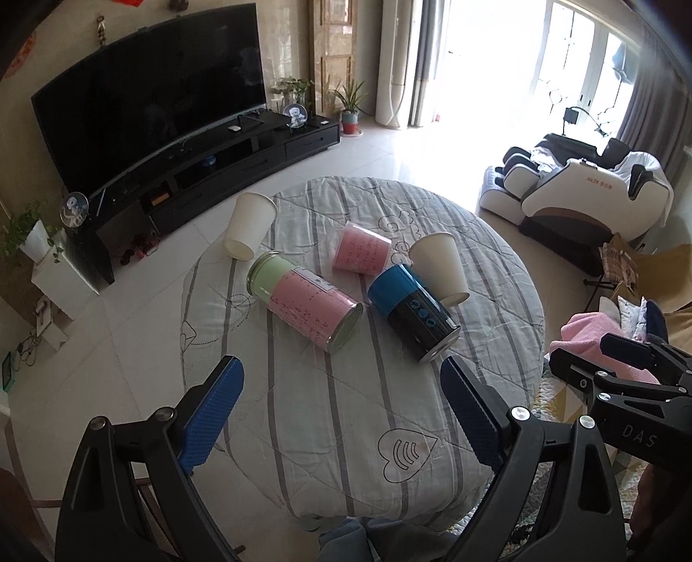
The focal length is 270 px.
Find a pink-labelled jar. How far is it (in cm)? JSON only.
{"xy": [363, 250], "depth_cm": 34.1}
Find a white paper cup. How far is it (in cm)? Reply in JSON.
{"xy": [253, 215], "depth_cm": 36.9}
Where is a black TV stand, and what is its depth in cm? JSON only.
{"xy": [215, 164], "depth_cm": 144.4}
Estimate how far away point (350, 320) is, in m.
0.291
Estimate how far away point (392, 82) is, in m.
1.949
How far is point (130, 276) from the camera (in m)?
1.238
